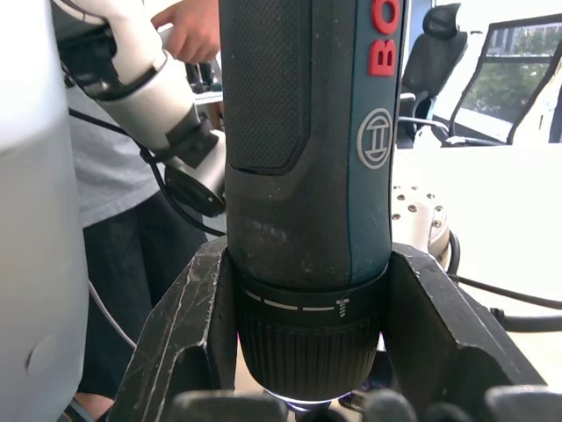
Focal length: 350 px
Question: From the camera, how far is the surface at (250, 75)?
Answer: roughly 64 mm

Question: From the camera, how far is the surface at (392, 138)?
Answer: roughly 68 mm

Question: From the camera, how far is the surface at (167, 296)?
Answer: roughly 67 mm

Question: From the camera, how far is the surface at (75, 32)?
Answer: roughly 204 mm

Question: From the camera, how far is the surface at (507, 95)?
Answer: roughly 1263 mm

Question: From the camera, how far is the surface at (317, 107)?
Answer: roughly 61 mm

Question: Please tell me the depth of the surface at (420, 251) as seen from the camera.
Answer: roughly 79 mm

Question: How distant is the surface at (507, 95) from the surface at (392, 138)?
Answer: roughly 1512 mm

